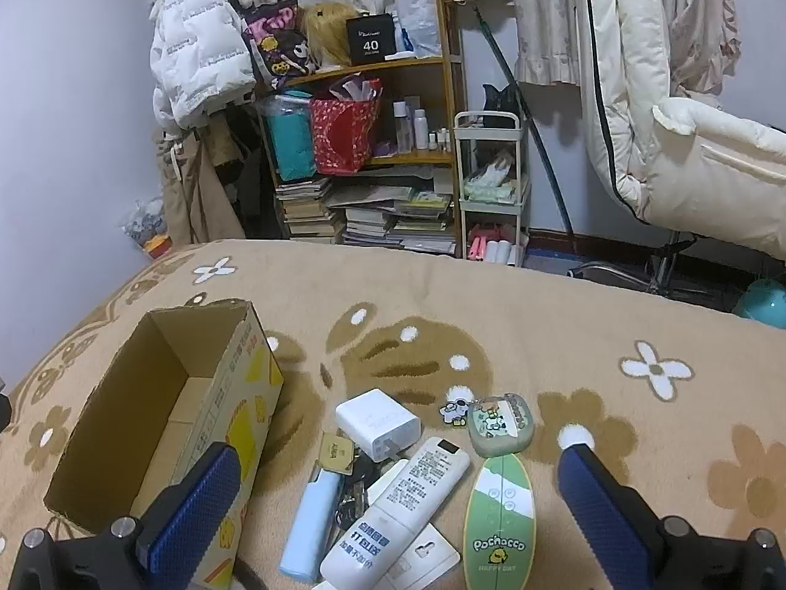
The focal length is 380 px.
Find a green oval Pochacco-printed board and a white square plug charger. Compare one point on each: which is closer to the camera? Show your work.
Green oval Pochacco-printed board: pixel (499, 532), depth ≈ 24.6 cm
White square plug charger: pixel (379, 420), depth ≈ 31.4 cm
Comparison: 24.6 < 31.4
Closer: green oval Pochacco-printed board
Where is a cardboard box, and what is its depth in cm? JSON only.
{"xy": [157, 420], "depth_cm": 34.7}
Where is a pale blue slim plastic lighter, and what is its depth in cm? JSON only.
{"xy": [310, 524], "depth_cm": 25.6}
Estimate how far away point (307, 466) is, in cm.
32.2
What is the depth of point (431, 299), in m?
0.485
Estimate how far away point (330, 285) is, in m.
0.536
